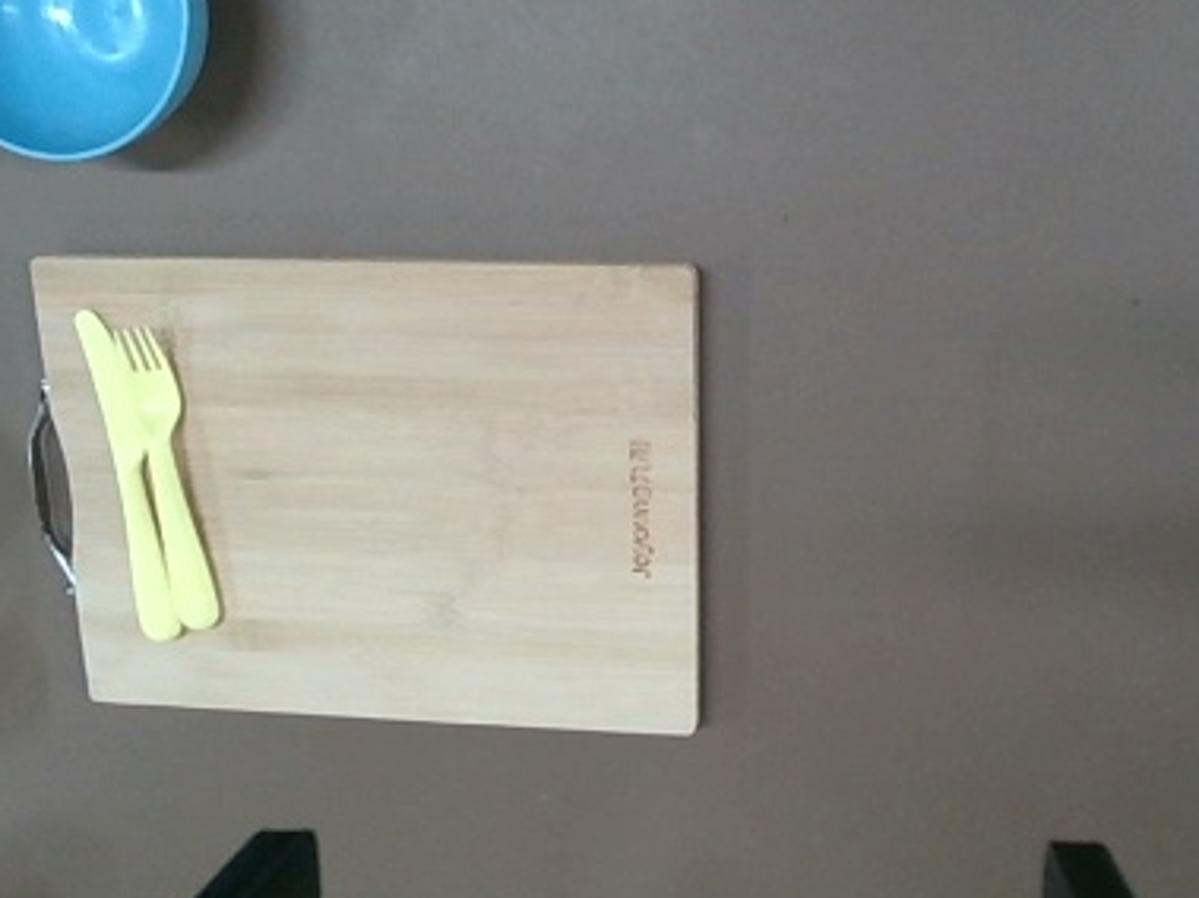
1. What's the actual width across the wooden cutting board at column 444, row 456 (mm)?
about 324 mm
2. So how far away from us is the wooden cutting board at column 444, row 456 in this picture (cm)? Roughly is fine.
about 60 cm
